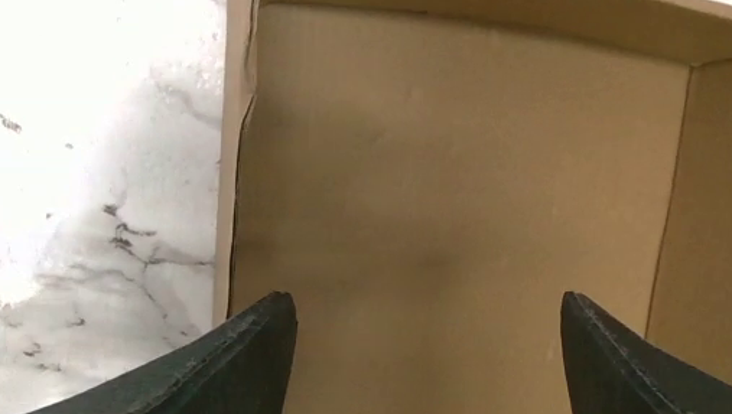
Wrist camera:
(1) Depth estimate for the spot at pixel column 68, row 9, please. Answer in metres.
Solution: It's about 0.182 m away.
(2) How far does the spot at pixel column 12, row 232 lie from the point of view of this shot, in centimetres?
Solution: The camera is 18.7 cm from the spot at pixel column 12, row 232.
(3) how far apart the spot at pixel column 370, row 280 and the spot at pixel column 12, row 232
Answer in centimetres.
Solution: Straight line: 10.5 cm.
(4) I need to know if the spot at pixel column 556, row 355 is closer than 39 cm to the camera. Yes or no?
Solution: Yes.
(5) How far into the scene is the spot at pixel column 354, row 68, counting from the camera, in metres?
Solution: Somewhere near 0.205 m.
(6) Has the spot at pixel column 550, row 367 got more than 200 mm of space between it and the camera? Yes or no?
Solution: Yes.
